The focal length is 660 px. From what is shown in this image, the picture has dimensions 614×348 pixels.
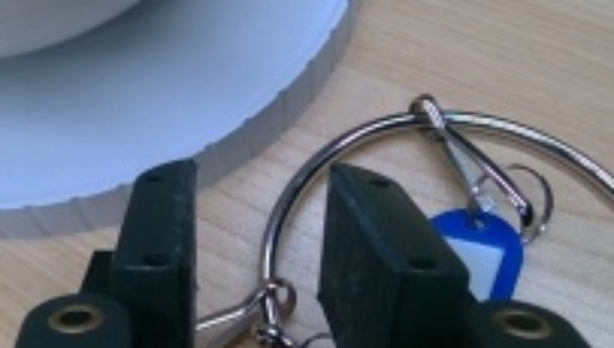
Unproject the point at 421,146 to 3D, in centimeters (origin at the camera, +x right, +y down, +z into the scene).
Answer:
(2.6, -0.6, 15.7)

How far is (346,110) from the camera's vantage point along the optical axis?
0.161 meters

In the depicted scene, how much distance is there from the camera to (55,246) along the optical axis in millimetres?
141

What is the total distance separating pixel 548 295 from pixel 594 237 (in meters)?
0.017

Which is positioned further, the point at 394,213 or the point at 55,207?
the point at 55,207

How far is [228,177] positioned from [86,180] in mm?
33

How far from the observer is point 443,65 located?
0.550ft

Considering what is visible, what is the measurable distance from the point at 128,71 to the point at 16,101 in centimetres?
2.7

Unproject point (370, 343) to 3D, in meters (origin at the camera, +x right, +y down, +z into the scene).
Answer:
(0.008, 0.021, 0.083)

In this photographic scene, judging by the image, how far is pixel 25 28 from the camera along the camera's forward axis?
0.368 ft

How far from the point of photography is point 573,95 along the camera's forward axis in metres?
0.165

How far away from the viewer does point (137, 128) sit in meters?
0.141

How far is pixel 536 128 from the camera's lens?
0.527ft

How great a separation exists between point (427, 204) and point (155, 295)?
88 millimetres

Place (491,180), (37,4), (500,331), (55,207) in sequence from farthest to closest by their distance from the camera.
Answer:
(491,180) → (55,207) → (37,4) → (500,331)

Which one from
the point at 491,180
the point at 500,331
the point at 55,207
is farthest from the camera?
the point at 491,180

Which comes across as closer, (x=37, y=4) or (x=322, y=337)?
(x=37, y=4)

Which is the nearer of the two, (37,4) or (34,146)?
(37,4)

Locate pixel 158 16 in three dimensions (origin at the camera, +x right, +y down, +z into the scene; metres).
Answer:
(-0.035, -0.037, 0.154)

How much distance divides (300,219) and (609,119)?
0.246 ft

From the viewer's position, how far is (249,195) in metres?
0.149

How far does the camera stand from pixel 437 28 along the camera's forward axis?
6.80 inches

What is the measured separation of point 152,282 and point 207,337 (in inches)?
2.52
